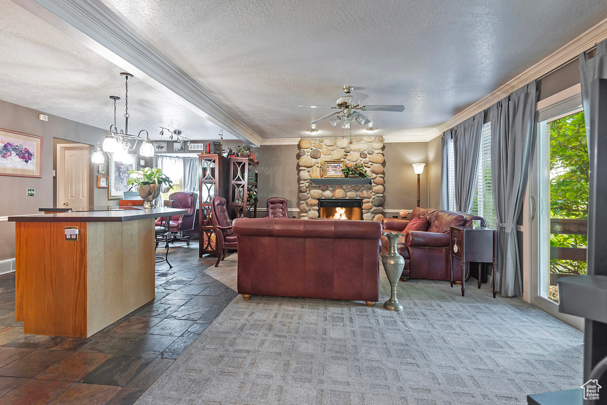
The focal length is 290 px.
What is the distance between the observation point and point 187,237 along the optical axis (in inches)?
270

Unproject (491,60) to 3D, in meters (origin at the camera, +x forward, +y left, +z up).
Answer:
(2.99, -1.95, 1.47)

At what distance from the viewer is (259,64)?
3.15 meters

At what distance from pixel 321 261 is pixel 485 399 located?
67.2 inches

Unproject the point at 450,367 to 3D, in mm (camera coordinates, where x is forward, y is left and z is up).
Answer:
(1931, -982, -1103)

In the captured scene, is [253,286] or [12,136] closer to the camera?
[253,286]

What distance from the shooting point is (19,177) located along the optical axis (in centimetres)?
448

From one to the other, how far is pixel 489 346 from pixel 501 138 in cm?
256

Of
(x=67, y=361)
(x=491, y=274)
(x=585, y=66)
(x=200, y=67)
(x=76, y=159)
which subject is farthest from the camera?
(x=76, y=159)

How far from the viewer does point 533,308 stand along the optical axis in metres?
3.01

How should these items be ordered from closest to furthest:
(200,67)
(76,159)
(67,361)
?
(67,361) < (200,67) < (76,159)

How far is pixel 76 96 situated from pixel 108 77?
1.10m

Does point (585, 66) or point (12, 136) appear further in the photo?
point (12, 136)

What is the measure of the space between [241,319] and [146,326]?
822 millimetres

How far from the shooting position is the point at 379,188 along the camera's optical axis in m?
6.89

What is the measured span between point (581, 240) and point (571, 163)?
0.72 m

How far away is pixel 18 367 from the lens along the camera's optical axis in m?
1.92

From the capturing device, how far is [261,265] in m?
3.13

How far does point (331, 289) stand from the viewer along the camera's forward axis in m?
3.05

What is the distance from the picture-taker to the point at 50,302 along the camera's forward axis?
7.75 ft

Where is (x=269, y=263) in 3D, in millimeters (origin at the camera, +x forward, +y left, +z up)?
(3111, 368, -658)

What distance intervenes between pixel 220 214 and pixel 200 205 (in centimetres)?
80

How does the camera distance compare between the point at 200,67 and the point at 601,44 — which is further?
the point at 200,67
